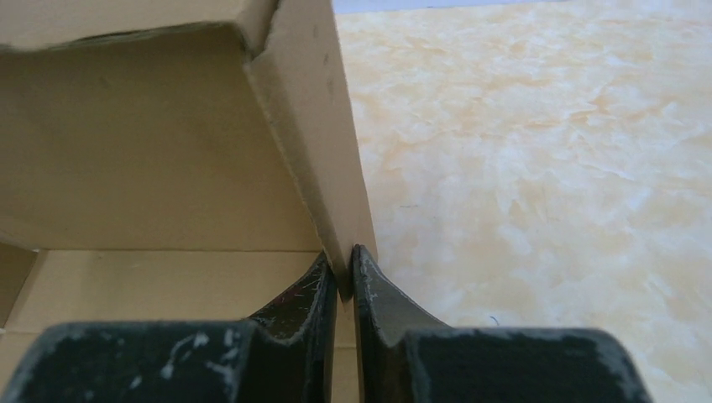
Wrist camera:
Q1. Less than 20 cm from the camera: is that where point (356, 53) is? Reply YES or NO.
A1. NO

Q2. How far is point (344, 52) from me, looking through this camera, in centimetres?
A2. 38.6 cm

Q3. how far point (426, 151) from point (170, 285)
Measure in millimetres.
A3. 210 mm

